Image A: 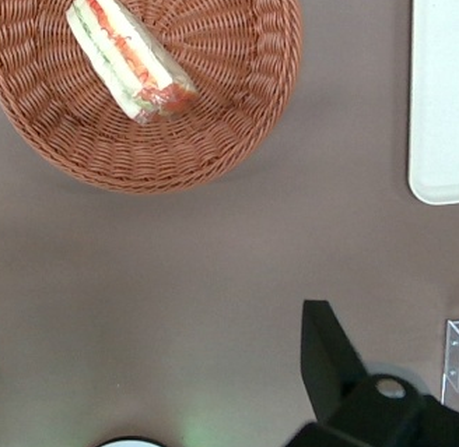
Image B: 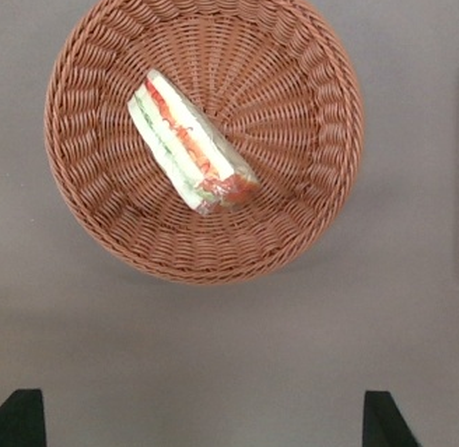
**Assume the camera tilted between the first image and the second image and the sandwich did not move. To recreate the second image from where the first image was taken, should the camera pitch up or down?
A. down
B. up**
B

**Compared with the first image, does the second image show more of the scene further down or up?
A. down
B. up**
B

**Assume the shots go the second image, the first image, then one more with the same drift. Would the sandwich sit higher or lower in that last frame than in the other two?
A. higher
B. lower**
A

